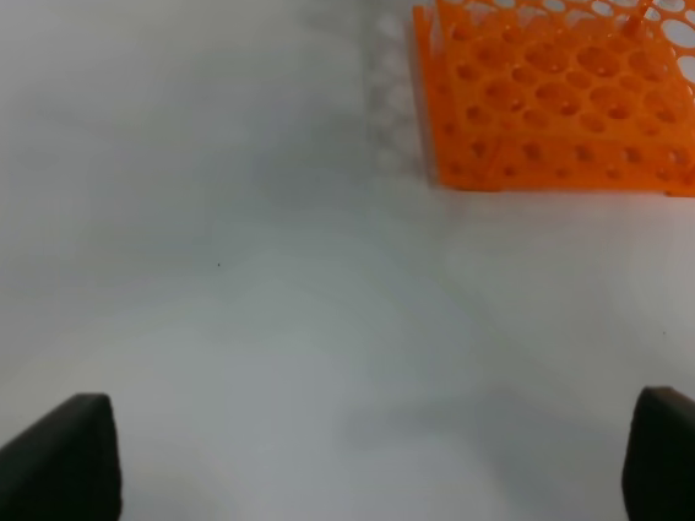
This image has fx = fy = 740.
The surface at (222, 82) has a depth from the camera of 0.51 meters.
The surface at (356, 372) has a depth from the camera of 0.41 meters.
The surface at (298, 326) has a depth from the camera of 0.42 meters.
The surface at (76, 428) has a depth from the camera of 0.11 meters.
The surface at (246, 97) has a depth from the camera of 0.51 meters.
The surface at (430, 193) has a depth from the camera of 0.49 meters.
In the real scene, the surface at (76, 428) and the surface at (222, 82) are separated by 0.43 meters, point to point.
